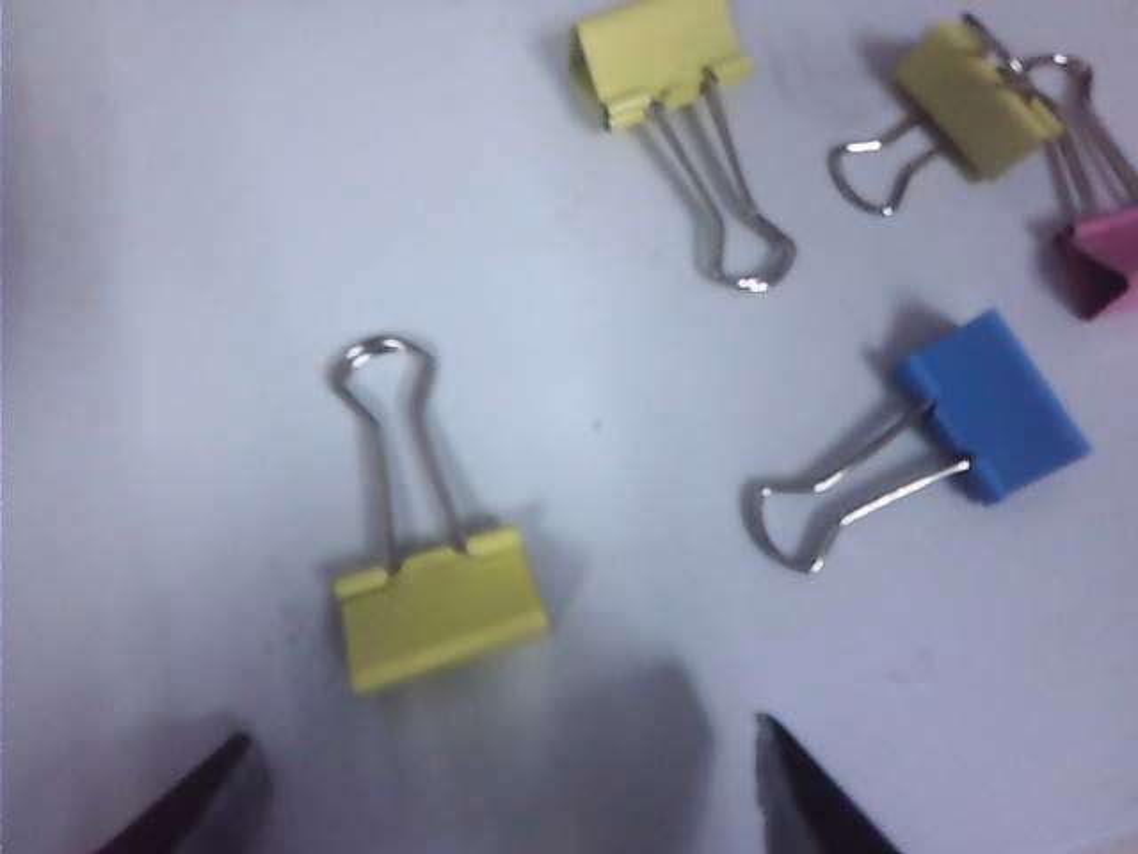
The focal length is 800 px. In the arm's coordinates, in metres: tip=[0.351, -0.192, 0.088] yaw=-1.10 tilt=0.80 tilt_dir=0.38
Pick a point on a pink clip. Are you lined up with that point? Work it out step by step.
Pink clip: at (1101, 258)
Spot straight below the gripper: (504, 744)
Error right in the picture ≈ 0.088 m
Error up in the picture ≈ 0.071 m
Picture right, in the arm's axes = (cos(yaw), sin(yaw)) = (cos(-1.10), sin(-1.10)) = (0.454, -0.891)
Picture up, in the arm's axes = (-sin(yaw), cos(yaw)) = (0.891, 0.454)
Move = error right × picture right + error up × picture up = 0.088 × (0.454, -0.891) + 0.071 × (0.891, 0.454) = (0.103, -0.046) m
New position = tip + move = (0.351, -0.192) + (0.103, -0.046) = (0.454, -0.238) m
Length of the move = √(0.103² + (-0.046)²) = 0.113 m
Lined up (within 0.02 m)? 0.113 ≥ 0.02, so no
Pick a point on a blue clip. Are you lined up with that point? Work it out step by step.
Blue clip: at (991, 429)
Spot straight below the gripper: (504, 744)
Error right in the picture ≈ 0.067 m
Error up in the picture ≈ 0.043 m
Picture right, in the arm's axes = (cos(yaw), sin(yaw)) = (cos(-1.10), sin(-1.10)) = (0.454, -0.891)
Picture up, in the arm's axes = (-sin(yaw), cos(yaw)) = (0.891, 0.454)
Move = error right × picture right + error up × picture up = 0.067 × (0.454, -0.891) + 0.043 × (0.891, 0.454) = (0.069, -0.040) m
New position = tip + move = (0.351, -0.192) + (0.069, -0.040) = (0.420, -0.232) m
Length of the move = √(0.069² + (-0.040)²) = 0.080 m
Lined up (within 0.02 m)? 0.080 ≥ 0.02, so no
